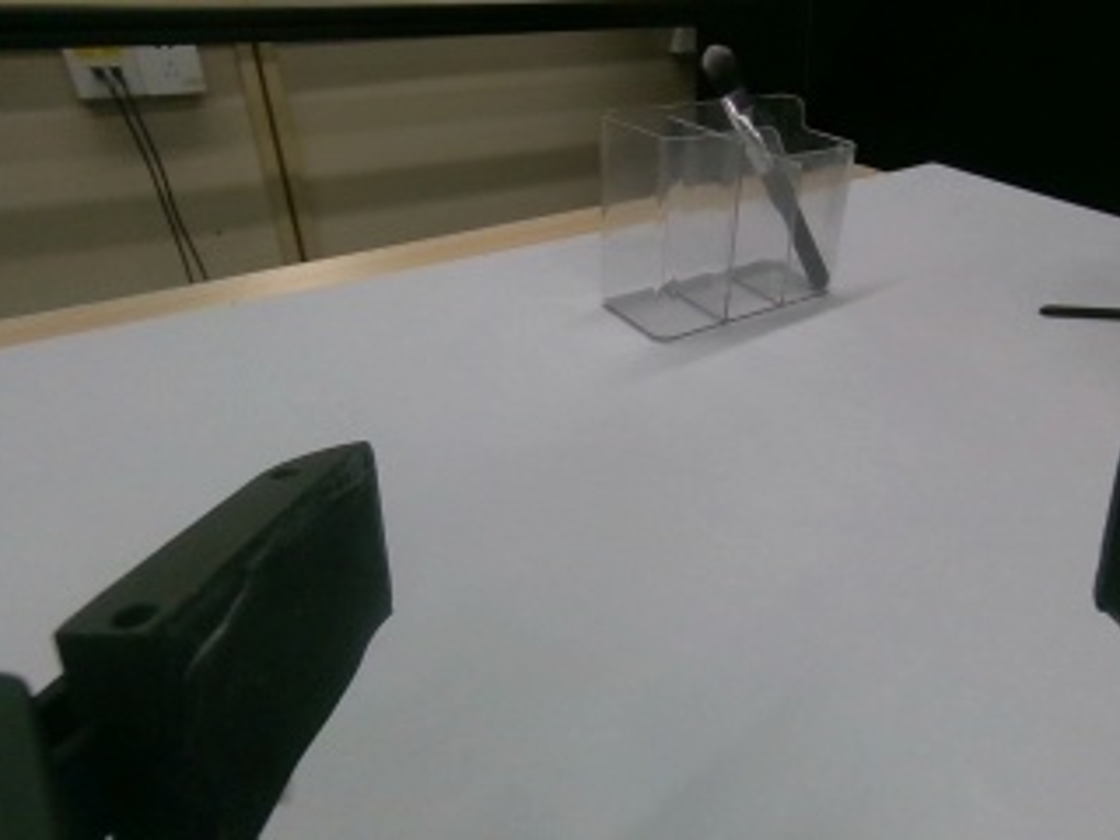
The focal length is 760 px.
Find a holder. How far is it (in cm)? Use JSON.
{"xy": [722, 194], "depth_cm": 35.8}
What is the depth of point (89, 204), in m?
1.180
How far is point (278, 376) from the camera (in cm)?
33.8
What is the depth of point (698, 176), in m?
0.345
